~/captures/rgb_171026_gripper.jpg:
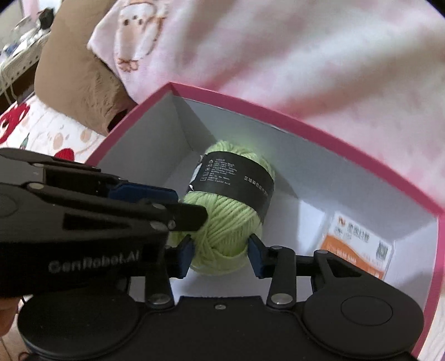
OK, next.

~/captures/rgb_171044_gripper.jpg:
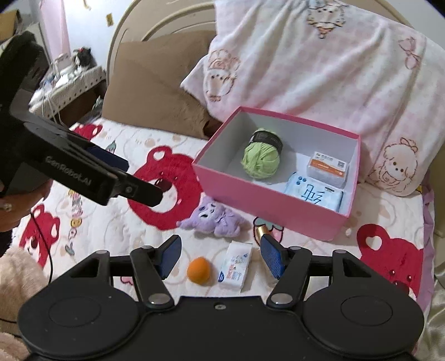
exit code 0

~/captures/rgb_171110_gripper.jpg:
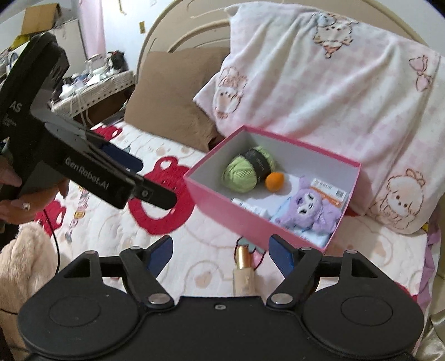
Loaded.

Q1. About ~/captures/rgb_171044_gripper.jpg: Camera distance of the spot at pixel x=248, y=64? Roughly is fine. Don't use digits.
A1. Forty centimetres

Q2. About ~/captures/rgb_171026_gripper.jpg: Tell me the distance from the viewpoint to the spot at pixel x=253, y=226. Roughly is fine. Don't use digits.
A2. Fifteen centimetres

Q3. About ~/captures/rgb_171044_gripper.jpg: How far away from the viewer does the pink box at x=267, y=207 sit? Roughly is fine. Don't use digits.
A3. Thirty-five centimetres

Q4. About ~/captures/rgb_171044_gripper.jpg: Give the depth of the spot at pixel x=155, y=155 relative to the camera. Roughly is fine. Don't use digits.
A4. Fifty-seven centimetres

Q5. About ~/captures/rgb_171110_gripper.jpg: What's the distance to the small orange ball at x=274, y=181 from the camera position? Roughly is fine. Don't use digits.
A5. Forty-four centimetres

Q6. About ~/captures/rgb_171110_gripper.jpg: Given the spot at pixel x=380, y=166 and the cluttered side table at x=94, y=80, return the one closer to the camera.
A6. The spot at pixel x=380, y=166

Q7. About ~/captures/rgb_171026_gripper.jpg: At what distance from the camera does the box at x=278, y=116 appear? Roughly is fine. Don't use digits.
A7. Fourteen centimetres

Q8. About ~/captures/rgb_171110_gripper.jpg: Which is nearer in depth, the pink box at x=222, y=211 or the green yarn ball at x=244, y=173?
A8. The pink box

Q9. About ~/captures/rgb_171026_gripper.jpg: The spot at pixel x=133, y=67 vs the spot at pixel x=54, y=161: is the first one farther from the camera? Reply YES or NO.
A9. YES

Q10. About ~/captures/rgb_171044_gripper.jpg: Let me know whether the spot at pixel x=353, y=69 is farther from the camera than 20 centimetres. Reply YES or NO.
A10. YES

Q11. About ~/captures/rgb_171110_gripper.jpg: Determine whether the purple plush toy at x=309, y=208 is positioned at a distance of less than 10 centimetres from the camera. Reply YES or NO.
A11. NO

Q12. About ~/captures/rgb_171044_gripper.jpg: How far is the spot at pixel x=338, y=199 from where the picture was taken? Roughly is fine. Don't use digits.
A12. Thirty-seven centimetres

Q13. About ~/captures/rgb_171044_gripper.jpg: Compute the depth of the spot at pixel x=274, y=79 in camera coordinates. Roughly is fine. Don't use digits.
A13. Forty centimetres

